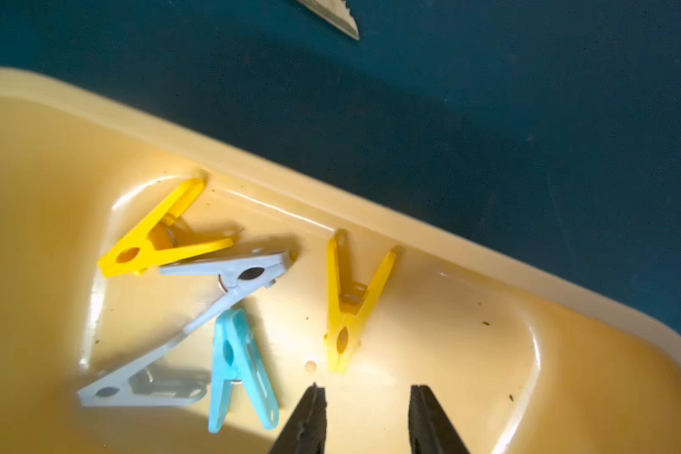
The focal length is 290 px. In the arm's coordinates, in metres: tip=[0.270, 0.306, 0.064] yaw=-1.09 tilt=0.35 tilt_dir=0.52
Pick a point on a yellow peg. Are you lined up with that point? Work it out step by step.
Yellow peg: at (347, 321)
Where the gripper would land: (365, 347)
Error right in the image ≈ -0.009 m
Error up in the image ≈ 0.016 m
Image right, in the arm's axes = (cos(yaw), sin(yaw)) = (cos(-1.09), sin(-1.09)) = (0.462, -0.887)
Image up, in the arm's axes = (-sin(yaw), cos(yaw)) = (0.887, 0.462)
Move = error right × image right + error up × image up = -0.009 × (0.462, -0.887) + 0.016 × (0.887, 0.462) = (0.010, 0.015) m
New position = tip + move = (0.270, 0.306) + (0.010, 0.015) = (0.280, 0.321) m
Distance to move = √(0.010² + 0.015²) = 0.018 m
Lined up (within 0.02 m)? 0.018 < 0.02, so yes
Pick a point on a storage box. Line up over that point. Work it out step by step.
Storage box: at (584, 414)
Where the gripper would land: (365, 347)
Error right in the image ≈ 0.095 m
Error up in the image ≈ -0.018 m
Image right, in the arm's axes = (cos(yaw), sin(yaw)) = (cos(-1.09), sin(-1.09)) = (0.462, -0.887)
Image up, in the arm's axes = (-sin(yaw), cos(yaw)) = (0.887, 0.462)
Move = error right × image right + error up × image up = 0.095 × (0.462, -0.887) + (-0.018) × (0.887, 0.462) = (0.028, -0.093) m
New position = tip + move = (0.270, 0.306) + (0.028, -0.093) = (0.298, 0.213) m
Distance to move = √(0.028² + (-0.093)²) = 0.097 m
Lined up before moving (within 0.02 m)? 0.097 ≥ 0.02, so no
